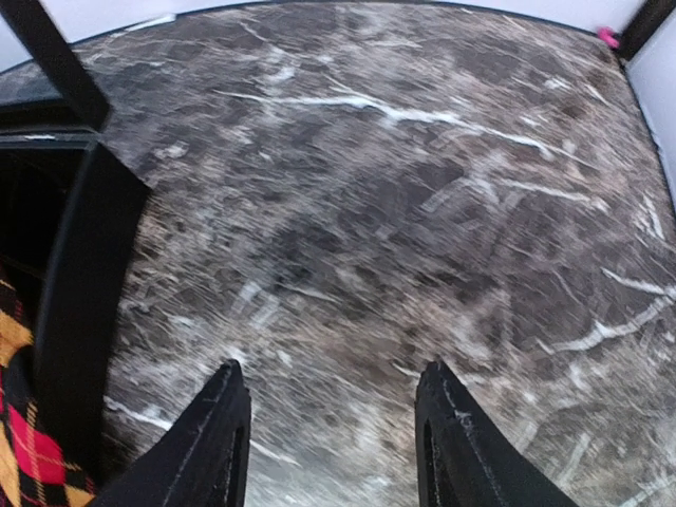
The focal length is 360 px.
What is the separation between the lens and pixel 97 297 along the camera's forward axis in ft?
0.658

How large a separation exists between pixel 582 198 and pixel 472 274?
124 mm

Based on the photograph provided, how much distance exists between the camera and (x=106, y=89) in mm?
278

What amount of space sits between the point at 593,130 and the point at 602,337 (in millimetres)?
183

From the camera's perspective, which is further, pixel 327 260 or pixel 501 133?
pixel 501 133

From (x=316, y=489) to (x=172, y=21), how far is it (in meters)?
0.430

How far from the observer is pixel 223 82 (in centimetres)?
27.1

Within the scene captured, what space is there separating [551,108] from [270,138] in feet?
0.800

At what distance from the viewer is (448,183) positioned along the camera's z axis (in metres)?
0.244

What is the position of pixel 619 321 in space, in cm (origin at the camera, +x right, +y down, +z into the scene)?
(22.7, 5.2, 21.5)

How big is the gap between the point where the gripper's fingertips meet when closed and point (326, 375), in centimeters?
14.2

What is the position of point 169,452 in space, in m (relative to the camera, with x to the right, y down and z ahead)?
(-0.025, 0.031, 0.047)

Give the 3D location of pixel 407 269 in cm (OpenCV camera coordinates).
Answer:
(5.2, 1.0, 23.0)

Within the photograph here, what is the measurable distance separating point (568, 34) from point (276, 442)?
475mm

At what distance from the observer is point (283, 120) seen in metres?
0.259

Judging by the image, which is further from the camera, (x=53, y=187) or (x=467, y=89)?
(x=467, y=89)

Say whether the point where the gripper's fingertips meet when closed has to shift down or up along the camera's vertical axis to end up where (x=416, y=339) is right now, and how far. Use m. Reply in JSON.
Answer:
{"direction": "down", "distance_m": 0.024}

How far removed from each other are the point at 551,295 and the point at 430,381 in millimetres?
204

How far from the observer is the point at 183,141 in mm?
259

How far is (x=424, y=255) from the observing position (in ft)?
0.761

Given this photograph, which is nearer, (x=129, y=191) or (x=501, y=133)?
(x=129, y=191)

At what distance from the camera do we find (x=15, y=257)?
19.7 cm

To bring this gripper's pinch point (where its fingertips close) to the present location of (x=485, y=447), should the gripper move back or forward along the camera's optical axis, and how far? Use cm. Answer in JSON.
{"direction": "back", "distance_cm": 3.3}

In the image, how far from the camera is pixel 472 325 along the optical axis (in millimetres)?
220

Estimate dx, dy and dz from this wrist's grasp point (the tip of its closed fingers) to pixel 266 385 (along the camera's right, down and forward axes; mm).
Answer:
(-39, 52, 134)
